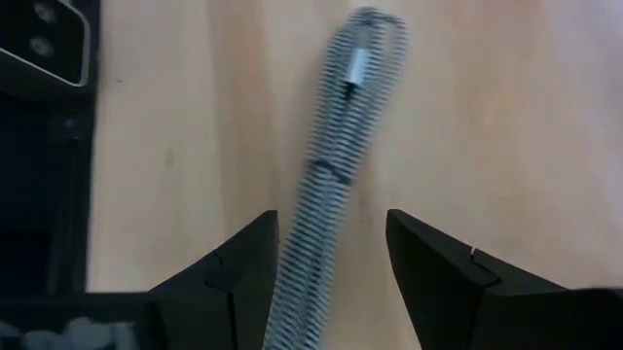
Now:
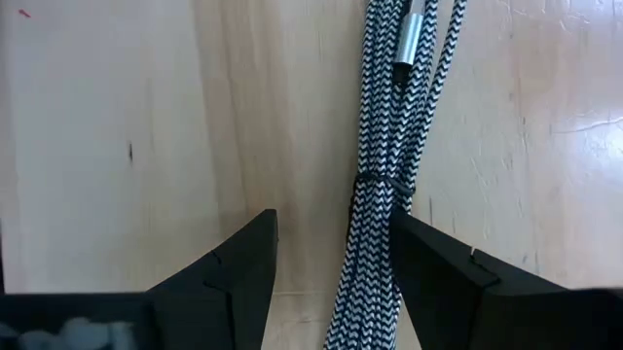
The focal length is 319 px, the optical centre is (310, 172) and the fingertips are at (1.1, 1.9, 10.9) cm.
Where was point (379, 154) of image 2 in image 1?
[328, 147]
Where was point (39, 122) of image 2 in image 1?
[121, 142]
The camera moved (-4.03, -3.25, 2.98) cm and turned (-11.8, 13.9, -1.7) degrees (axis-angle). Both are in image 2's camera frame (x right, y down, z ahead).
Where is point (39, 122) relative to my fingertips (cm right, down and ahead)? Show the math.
Same point in image 1: (121, 142)
Lens distortion: small
Without the rotation = (121, 142) rotated by (11.8, -13.9, 1.7) degrees = (-16, 50)
Disparity in y = 50 - 122 = -72 px
Pixels from centre = 50 - 172 = -122 px
Depth = (focal length * move down - pixels from centre * move ahead) / disparity = (319 * (-3.25) - (-122) * 2.98) / (-72) = (-1036.75 - (-363.56)) / (-72) = -673.19 / (-72) = 9.3 cm
Right of the camera = (x - centre x) * depth / focal length = (39 - 310) * 9.3 / 319 = -7.9 cm
Down from the camera = (y - centre y) * depth / focal length = (122 - 172) * 9.3 / 319 = -1.5 cm
From the fingertips = (right, down, depth) - fingertips = (-7.9, -1.5, 9.3) - (1.1, 1.9, 10.9) = (-9.0, -3.4, -1.6) cm
Between the fingers? no
